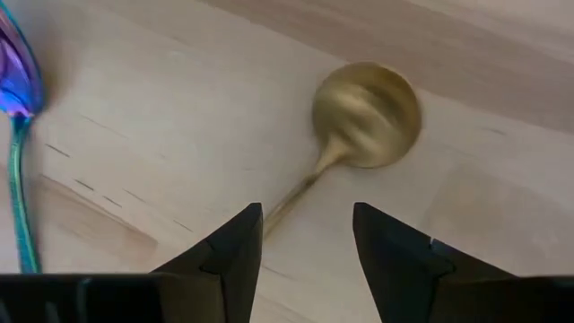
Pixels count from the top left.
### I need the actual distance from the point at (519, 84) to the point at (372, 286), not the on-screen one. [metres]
0.091 metres

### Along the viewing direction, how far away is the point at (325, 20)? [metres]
0.115 metres

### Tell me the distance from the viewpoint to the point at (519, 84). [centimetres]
10.6 centimetres

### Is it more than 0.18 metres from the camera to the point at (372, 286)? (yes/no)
No

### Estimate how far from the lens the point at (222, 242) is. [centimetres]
7.2 centimetres

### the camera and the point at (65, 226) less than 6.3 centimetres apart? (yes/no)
No

